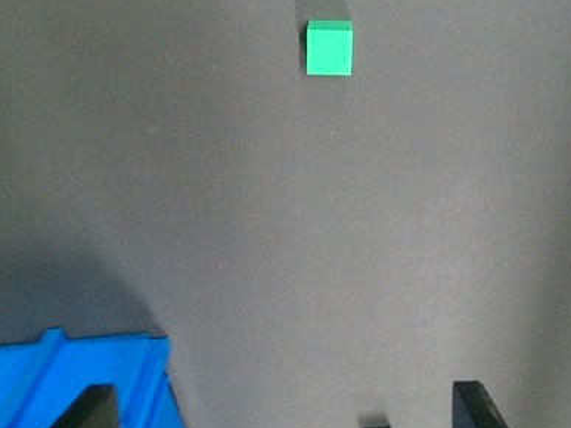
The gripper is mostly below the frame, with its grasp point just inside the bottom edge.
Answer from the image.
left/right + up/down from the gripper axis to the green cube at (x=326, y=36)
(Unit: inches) right 0.5 inches, up 6.5 inches
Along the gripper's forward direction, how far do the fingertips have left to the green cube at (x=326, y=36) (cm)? ~28.9 centimetres
